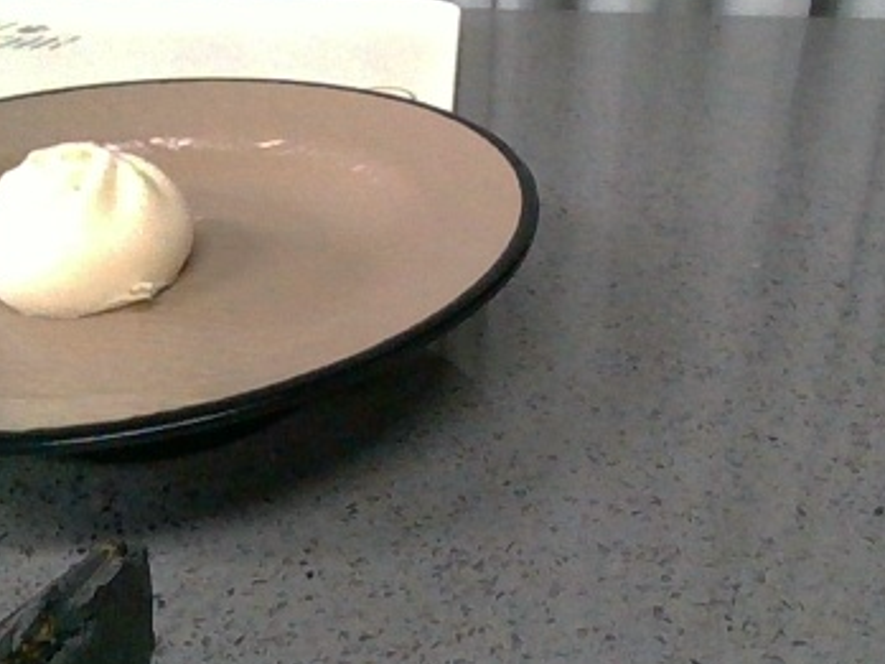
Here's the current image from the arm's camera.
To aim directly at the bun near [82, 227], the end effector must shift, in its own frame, down.
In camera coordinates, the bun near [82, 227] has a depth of 261 millimeters.
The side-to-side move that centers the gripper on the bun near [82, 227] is 106 millimeters left.
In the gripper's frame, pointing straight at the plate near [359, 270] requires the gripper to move down.
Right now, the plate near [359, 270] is 201 millimeters from the gripper tips.
